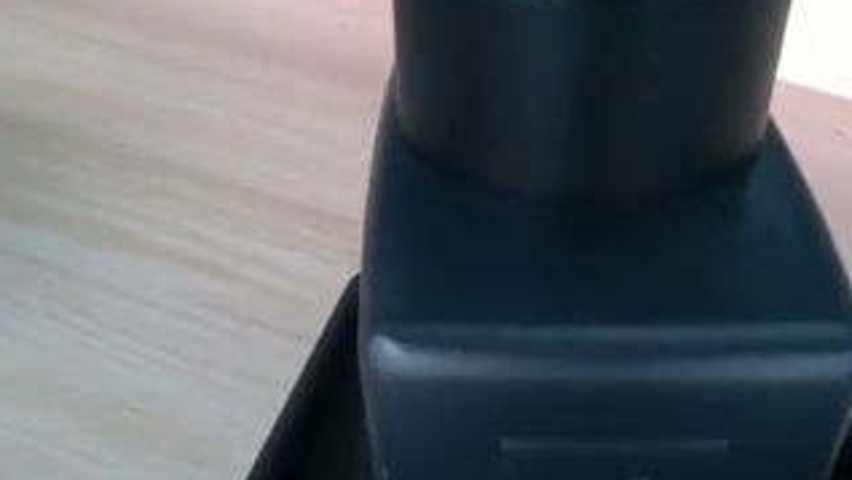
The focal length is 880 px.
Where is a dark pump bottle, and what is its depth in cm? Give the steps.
Location: (614, 347)
Opposite edges: (365, 269), (842, 269)
Size in the image = 842 − 365 = 477 px
Physical size ≈ 3.5 cm
Distance from the camera = focal length × physical size ÷ size in the image = 880 × 3.5 ÷ 477 = 6.5 cm
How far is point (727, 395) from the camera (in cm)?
6.0
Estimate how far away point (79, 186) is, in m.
0.292
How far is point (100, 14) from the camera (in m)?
0.393
